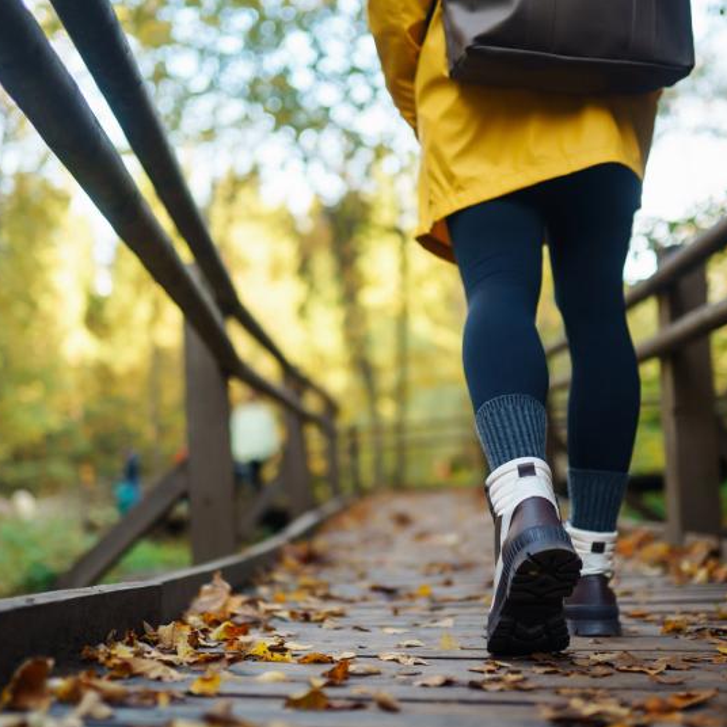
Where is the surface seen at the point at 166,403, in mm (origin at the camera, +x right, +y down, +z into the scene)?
(-5418, 1099, 26367)

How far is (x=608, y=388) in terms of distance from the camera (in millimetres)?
1998

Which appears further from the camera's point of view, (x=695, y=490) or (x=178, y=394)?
(x=178, y=394)

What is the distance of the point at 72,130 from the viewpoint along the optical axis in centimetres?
170

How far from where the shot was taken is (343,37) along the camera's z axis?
817cm

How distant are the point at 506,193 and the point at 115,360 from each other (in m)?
26.2

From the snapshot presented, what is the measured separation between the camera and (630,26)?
72.5 inches

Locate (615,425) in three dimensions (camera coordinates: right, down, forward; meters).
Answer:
(0.53, 0.13, 2.01)

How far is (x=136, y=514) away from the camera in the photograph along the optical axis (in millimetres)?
3487

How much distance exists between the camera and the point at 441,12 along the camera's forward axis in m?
1.97

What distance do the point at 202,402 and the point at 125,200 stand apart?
4.46 feet

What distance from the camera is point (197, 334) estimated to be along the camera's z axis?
10.7 ft

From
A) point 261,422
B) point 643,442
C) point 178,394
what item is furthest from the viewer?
point 178,394

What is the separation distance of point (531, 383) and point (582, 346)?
307 millimetres

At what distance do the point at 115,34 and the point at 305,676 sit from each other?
1.15 metres

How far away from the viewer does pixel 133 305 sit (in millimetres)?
22264

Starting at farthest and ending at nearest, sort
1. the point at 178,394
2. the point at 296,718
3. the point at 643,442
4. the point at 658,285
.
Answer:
the point at 178,394, the point at 643,442, the point at 658,285, the point at 296,718

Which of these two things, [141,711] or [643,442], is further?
[643,442]

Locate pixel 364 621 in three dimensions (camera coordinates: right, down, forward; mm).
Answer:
(2, 623, 2303)

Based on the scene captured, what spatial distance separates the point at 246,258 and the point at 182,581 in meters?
17.8

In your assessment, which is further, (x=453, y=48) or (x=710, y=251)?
(x=710, y=251)

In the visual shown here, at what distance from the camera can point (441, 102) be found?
195 cm

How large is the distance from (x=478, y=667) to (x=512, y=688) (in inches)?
7.5
